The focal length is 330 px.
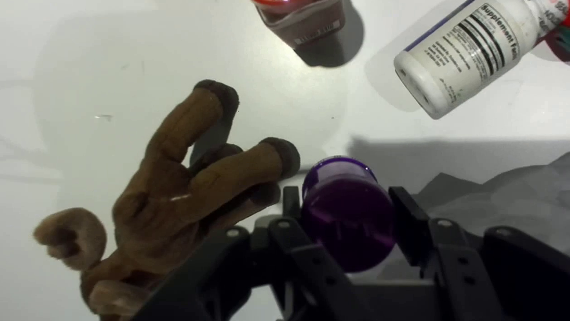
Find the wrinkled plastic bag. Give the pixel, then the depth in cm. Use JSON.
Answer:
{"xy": [528, 201], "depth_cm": 21.0}

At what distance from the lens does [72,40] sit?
0.285 metres

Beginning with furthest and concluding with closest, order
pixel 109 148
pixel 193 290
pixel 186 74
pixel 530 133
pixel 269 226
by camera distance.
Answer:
pixel 109 148
pixel 186 74
pixel 530 133
pixel 269 226
pixel 193 290

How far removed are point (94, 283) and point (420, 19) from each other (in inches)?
11.89

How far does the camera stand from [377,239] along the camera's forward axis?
15.0cm

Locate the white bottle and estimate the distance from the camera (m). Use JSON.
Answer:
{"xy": [468, 54], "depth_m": 0.184}

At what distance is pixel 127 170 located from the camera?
0.978 feet

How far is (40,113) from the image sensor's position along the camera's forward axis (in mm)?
306

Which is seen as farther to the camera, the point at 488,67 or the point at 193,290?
the point at 488,67

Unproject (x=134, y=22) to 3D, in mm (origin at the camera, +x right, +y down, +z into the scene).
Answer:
(-122, -111, 270)

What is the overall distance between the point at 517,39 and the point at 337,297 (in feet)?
0.589

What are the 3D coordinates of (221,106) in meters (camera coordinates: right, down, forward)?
(-0.047, -0.040, 0.246)

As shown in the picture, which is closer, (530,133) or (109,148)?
(530,133)

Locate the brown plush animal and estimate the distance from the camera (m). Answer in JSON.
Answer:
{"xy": [165, 201], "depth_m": 0.198}

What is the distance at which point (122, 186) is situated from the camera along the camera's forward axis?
0.302m

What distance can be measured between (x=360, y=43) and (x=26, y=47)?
0.952 feet

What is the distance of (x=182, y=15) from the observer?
0.261 metres

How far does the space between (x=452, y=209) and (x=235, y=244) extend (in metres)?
0.187

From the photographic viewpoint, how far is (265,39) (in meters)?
0.251

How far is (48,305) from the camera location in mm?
350
